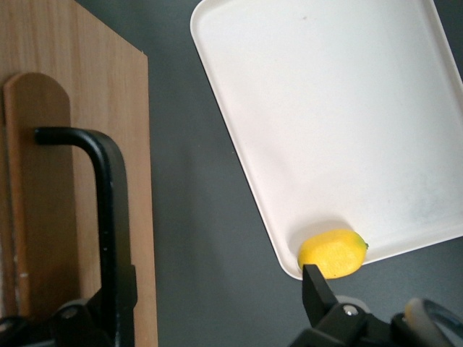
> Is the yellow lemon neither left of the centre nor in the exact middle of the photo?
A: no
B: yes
B: yes
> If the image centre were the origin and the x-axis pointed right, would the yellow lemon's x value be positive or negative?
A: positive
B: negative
A: positive
